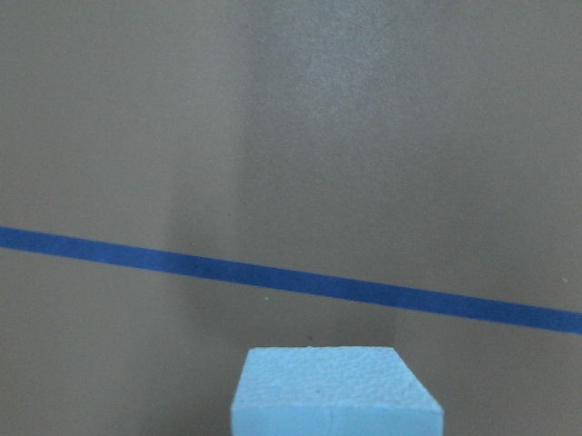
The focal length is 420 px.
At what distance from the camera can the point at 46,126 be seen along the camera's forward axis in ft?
0.68

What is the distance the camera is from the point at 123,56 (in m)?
0.21

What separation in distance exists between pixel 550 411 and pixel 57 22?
1.005 ft

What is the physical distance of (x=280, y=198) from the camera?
204 millimetres

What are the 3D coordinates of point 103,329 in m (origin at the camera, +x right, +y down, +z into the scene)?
(-0.091, 0.055, 0.203)

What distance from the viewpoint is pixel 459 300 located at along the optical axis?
0.657 feet

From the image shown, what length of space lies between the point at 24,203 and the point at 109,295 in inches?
2.48

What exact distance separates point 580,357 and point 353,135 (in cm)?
15.1

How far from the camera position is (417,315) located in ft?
0.66

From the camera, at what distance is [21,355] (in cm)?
20.4

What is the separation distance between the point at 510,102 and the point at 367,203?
85 mm

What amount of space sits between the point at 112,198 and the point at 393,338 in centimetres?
15.2

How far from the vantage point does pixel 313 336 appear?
0.20m

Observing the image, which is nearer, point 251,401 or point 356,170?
point 251,401

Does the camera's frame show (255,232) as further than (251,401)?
Yes

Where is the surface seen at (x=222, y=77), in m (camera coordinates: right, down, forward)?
(-0.034, -0.069, 0.207)

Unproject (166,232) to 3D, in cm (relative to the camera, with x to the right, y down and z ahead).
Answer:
(-6.1, 0.8, 20.5)

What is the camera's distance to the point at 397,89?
205 mm

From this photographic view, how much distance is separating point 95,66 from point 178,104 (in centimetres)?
4.6

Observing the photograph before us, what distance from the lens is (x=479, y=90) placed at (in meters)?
0.20
